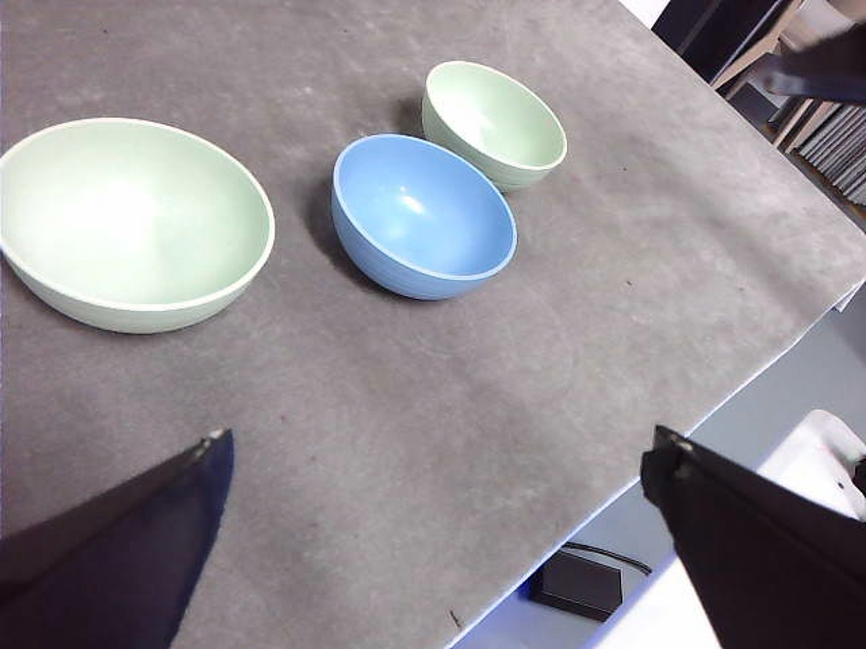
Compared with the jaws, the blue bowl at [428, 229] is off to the left.
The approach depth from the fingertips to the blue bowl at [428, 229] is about 0.37 metres.
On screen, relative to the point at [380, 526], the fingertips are higher.
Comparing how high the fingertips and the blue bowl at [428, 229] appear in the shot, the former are lower.
